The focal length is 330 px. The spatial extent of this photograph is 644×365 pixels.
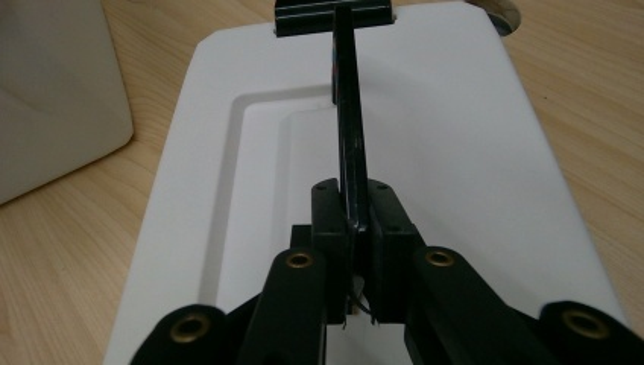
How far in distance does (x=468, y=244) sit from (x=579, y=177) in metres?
0.117

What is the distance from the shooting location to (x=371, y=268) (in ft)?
0.264

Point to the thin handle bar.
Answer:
(345, 114)

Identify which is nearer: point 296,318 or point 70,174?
point 296,318

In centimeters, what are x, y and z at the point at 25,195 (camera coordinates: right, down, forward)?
(-22.2, 1.0, 24.5)

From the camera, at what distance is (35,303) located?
20.8 cm

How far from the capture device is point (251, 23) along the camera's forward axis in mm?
293

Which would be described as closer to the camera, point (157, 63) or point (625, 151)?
point (625, 151)

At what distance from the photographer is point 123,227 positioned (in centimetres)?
22.3

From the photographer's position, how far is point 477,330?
51 mm

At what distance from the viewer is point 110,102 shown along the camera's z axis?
0.227 metres

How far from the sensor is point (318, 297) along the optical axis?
0.059m

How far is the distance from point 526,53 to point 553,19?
0.141 ft

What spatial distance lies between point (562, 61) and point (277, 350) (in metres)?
0.278

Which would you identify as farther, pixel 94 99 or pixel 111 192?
pixel 111 192

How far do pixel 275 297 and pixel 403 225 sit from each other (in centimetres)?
3.3

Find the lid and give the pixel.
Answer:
[456,152]

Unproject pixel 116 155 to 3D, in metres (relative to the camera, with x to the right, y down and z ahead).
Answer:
(-0.156, -0.020, 0.249)

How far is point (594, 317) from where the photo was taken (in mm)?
56
